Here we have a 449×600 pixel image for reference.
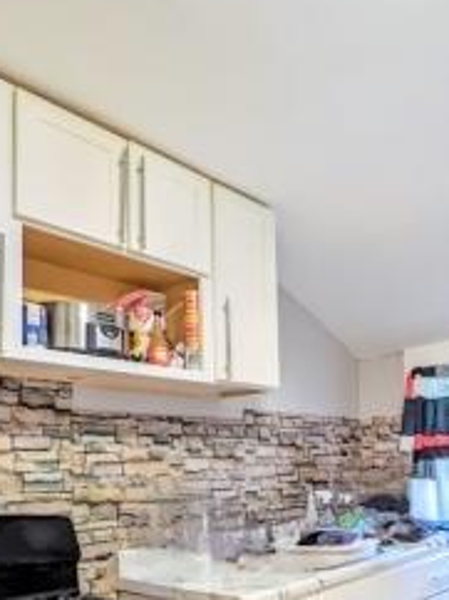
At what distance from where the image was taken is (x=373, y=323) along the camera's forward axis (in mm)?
3291

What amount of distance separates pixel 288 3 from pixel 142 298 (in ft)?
3.11

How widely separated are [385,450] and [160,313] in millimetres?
1838

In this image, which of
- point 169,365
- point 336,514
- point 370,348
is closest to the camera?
point 169,365

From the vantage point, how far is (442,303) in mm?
3035

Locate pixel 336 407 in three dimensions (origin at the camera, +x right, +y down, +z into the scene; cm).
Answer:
(64, 64, 335)

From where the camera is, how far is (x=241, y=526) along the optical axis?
2.47 m

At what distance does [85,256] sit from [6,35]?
0.62 meters

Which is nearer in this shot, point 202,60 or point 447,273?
point 202,60

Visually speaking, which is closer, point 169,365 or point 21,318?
point 21,318

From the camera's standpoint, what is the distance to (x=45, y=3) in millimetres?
1692

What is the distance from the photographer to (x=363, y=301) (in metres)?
3.19

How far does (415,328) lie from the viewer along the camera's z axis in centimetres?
323

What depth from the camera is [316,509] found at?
280 cm

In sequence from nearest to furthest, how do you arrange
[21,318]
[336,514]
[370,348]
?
[21,318] < [336,514] < [370,348]

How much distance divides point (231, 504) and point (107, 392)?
80 centimetres

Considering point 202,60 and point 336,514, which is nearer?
point 202,60

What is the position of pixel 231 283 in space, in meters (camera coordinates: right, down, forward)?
(0.03, -0.03, 2.33)

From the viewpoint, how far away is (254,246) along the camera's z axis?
248 cm

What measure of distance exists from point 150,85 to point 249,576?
1568 mm

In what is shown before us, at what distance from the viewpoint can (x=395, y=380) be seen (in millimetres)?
3415

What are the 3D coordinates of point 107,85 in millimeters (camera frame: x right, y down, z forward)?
(-332, -585, 1945)

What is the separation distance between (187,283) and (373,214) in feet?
3.00
